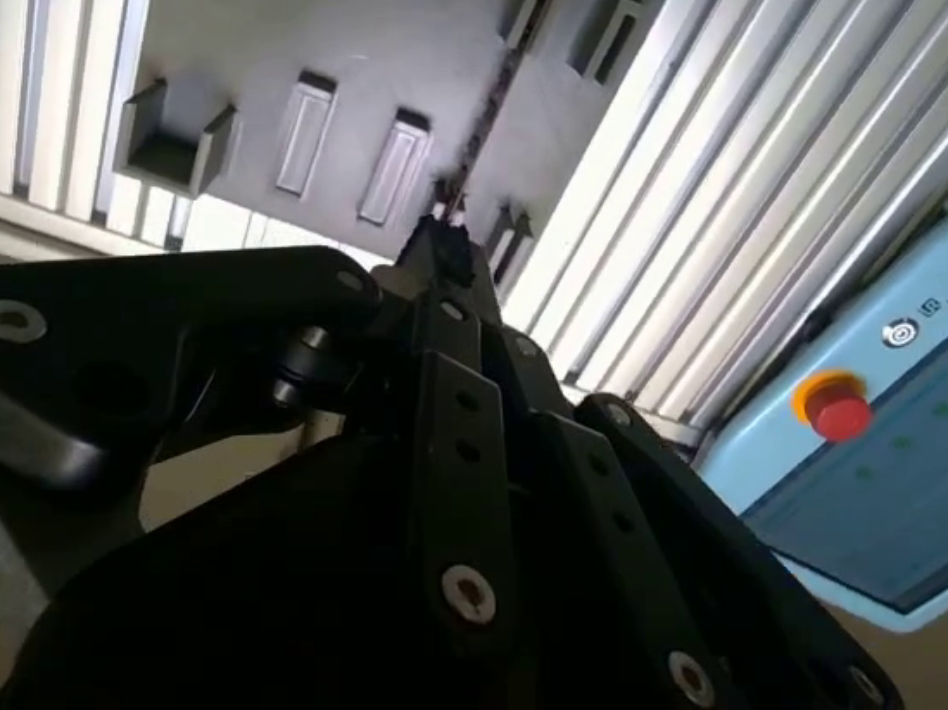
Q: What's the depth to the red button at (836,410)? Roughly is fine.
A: 14 inches
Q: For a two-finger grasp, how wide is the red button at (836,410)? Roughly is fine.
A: 1 inch
